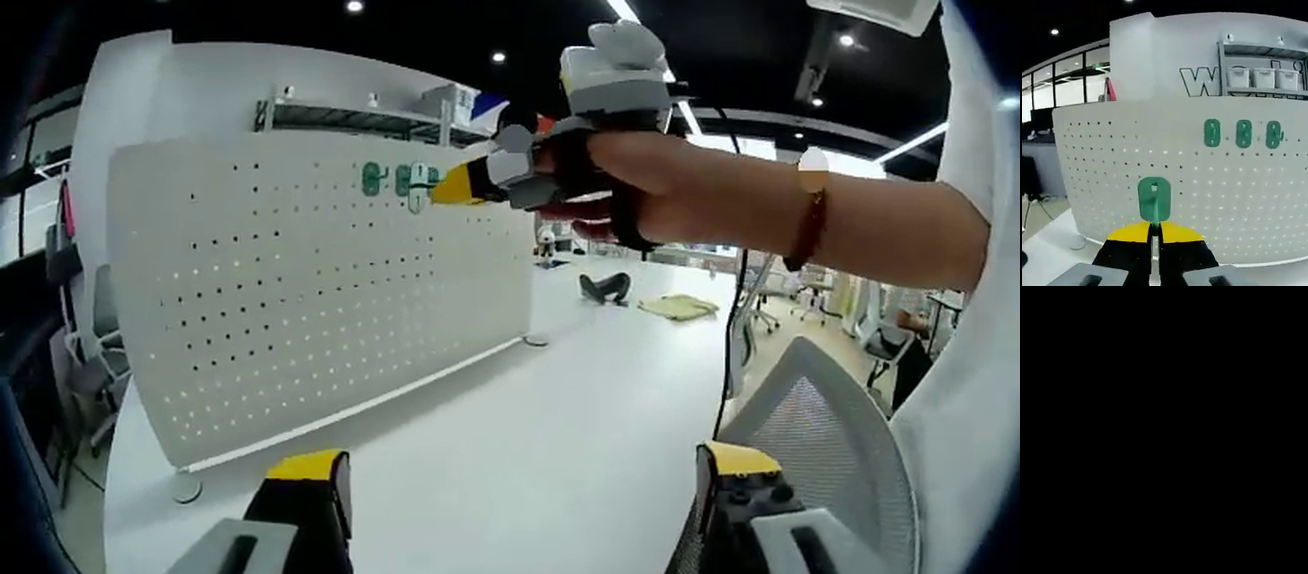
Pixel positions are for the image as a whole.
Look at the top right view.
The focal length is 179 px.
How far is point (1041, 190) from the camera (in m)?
2.07
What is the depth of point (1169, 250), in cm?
7.5
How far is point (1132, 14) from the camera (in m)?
2.50
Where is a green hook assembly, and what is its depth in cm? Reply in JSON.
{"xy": [1153, 199], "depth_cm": 13.0}
